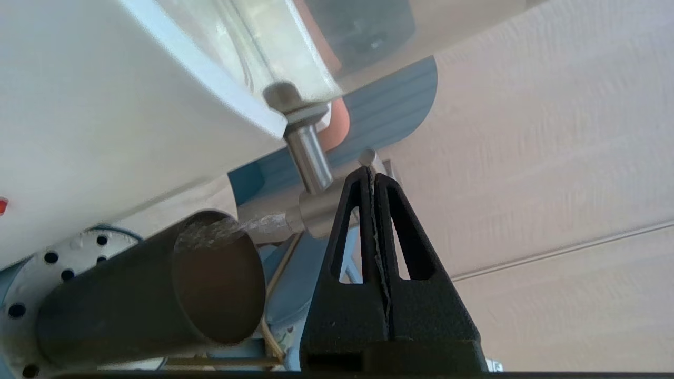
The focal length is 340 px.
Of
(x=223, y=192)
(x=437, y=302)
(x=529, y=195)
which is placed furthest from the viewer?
(x=529, y=195)

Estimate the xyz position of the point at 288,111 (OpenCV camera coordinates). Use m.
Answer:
(-0.023, -0.037, 0.155)

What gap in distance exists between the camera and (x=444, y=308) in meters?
0.08

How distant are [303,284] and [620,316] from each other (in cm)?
103.5

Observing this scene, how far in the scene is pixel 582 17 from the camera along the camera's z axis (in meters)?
0.85

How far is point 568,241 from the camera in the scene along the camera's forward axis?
1039 mm

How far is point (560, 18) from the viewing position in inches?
33.78

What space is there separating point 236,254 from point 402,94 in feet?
2.95

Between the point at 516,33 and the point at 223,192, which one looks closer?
the point at 223,192

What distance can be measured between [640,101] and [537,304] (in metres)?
0.66

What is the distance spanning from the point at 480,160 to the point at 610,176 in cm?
34.6

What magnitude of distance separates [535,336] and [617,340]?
23.8 centimetres

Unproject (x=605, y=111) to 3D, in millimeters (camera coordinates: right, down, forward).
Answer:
(706, -220, 905)

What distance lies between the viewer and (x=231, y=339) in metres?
0.19

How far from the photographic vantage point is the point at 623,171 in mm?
943

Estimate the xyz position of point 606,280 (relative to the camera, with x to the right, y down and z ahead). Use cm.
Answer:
(82.3, 26.6, 105.2)

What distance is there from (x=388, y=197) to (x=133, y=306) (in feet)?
0.47

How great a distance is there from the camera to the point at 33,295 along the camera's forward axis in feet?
0.69

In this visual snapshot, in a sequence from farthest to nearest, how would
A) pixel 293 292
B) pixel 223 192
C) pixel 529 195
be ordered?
pixel 529 195, pixel 293 292, pixel 223 192

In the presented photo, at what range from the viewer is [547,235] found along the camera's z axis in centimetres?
104.7

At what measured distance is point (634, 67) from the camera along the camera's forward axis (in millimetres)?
862

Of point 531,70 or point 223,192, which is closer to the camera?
point 223,192

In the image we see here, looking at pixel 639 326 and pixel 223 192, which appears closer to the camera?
pixel 223 192
